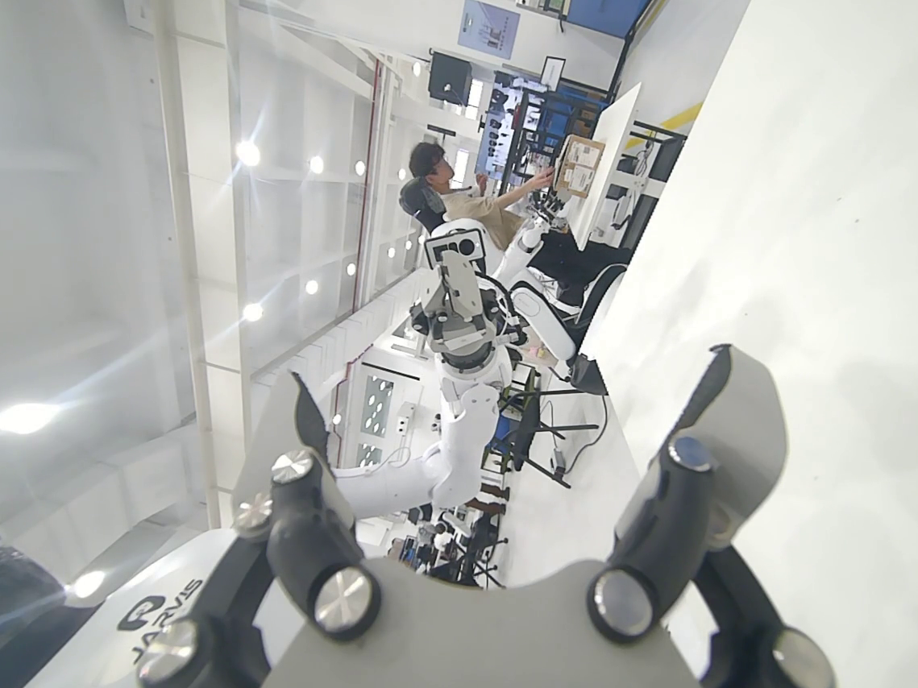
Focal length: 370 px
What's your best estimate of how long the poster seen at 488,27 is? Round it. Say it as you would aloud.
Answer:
sixty centimetres
